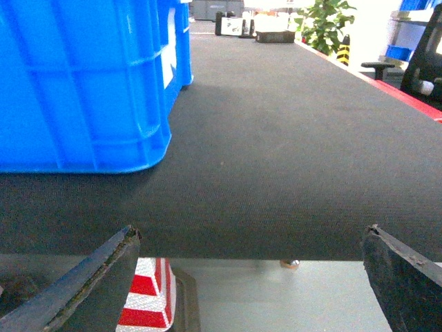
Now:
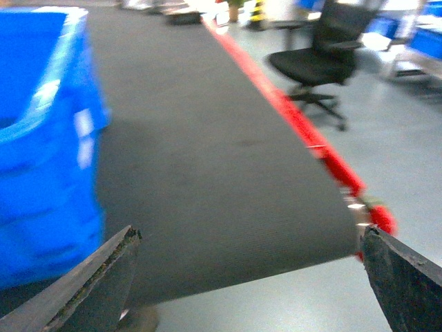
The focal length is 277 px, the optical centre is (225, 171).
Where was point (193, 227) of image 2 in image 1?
[277, 164]
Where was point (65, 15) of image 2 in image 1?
out of view
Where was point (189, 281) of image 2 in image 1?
[267, 218]
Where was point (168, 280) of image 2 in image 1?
[237, 211]
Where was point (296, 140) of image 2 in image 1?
[413, 110]
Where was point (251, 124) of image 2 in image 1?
[350, 97]
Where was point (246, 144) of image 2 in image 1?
[346, 109]
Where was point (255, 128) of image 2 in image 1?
[355, 100]
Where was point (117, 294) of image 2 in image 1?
on the gripper
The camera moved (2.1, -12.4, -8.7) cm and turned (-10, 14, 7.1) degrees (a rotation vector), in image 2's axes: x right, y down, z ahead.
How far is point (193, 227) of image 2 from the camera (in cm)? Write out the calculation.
Match in image 1: (277, 164)
Lens distortion: small
Without the rotation = (277, 164) rotated by (10, -14, -7.1) degrees = (205, 113)
Disparity in y = 113 − 227 = -114 px
Pixels from centre = 113 − 171 = -58 px
Depth = (focal length × move down − pixels from centre × move ahead) / disparity = (277 × (-12.4) − (-58) × (-8.7)) / (-114) = (-3434.8 − 504.6) / (-114) = -3939.4 / (-114) = 34.6 cm
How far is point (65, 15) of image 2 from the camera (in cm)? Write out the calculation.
Match in image 1: out of view, so can't triangulate
Depth ≈ 39.0 cm
